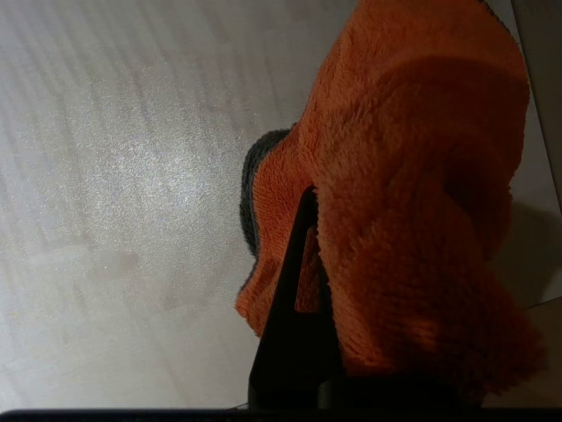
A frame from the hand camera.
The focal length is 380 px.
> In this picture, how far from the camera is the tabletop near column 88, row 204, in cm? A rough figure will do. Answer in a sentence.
I'd estimate 23 cm.
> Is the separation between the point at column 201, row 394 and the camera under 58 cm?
Yep
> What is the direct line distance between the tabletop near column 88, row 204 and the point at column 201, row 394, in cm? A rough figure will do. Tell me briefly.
Around 13 cm.
